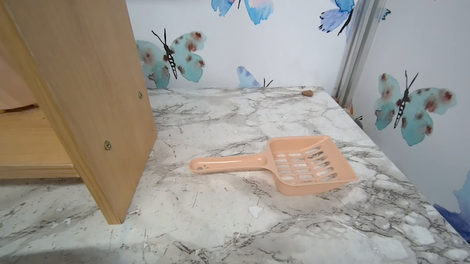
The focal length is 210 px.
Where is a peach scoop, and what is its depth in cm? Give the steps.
Location: (304, 165)
Opposite edges: (190, 170), (348, 164)
Span in the image = sqrt((348 - 190)**2 + (170 - 164)**2) = 158 px
Actual span ~ 19.3 cm
Distance from the camera = focal length * actual span / span in the image = 210 * 19.3 / 158 = 25.7 cm
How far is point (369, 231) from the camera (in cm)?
22.4
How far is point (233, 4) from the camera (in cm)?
39.4
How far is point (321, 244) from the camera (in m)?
0.21
